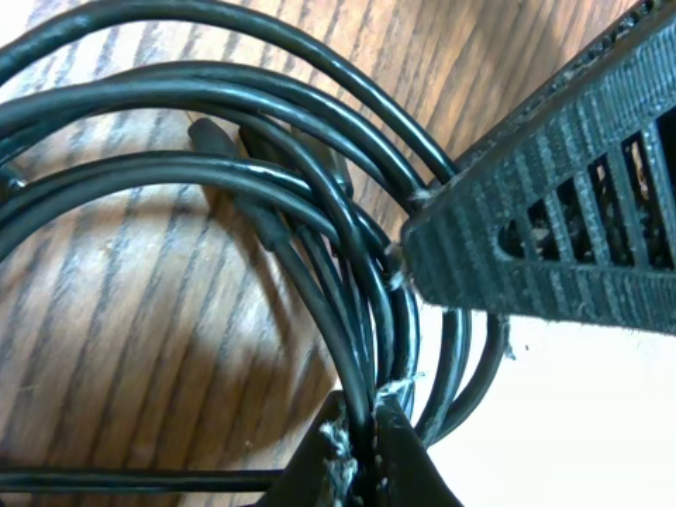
Q: Please verify whether the lens is less than 5cm from the spot at (249,472).
a) Yes b) No
A: b
Q: Along the viewing direction, how far away is the spot at (206,190)?
a) 6.8cm b) 3.7cm c) 12.4cm d) 2.0cm
A: c
Q: farther from camera: the spot at (479,247) or the spot at (17,299)?
a) the spot at (479,247) b) the spot at (17,299)
A: b
